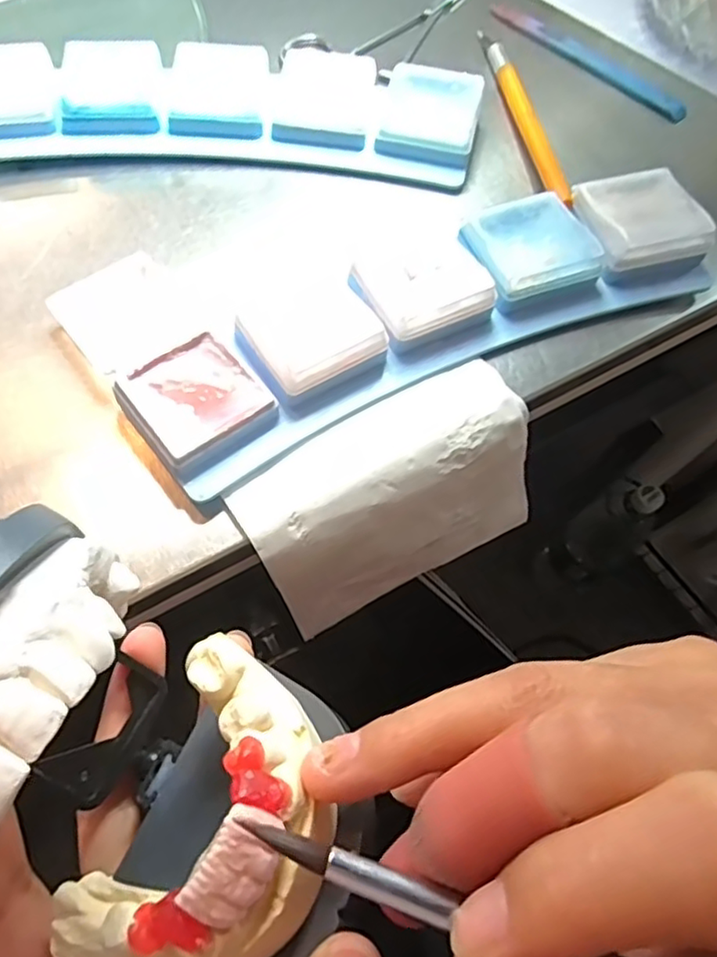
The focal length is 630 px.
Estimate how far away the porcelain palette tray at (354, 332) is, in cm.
22.7
